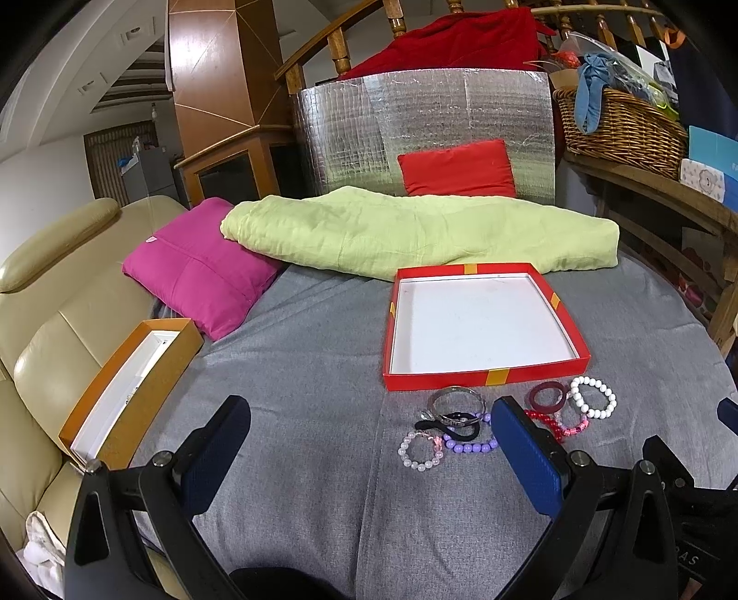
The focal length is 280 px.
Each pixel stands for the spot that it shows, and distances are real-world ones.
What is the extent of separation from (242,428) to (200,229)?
66.6 centimetres

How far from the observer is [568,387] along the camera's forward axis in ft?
0.900

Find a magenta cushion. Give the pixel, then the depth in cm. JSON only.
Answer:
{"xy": [199, 273], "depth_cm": 52.3}

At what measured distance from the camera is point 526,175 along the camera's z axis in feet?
2.844

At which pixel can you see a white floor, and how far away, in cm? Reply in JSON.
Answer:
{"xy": [480, 319], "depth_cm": 40.8}

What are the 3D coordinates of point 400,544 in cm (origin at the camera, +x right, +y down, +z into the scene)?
(2.8, 20.2, 19.0)

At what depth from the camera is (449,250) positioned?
20.75 inches

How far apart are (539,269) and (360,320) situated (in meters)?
0.368

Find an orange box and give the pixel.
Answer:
(129, 388)

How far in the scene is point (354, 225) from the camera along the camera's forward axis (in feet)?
1.924

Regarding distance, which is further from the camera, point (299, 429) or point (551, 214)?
point (551, 214)

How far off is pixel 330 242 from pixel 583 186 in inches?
42.91

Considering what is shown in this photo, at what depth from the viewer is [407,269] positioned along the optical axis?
1.730 ft

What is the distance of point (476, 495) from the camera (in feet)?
0.691

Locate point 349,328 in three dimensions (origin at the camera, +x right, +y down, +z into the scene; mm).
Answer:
(-31, 19, 458)

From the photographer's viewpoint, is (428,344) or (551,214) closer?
(428,344)

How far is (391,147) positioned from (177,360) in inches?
39.15

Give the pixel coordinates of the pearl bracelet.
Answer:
(421, 450)

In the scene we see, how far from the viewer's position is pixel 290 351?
16.92 inches

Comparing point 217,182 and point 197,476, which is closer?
point 197,476

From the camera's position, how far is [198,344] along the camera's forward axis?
0.490m
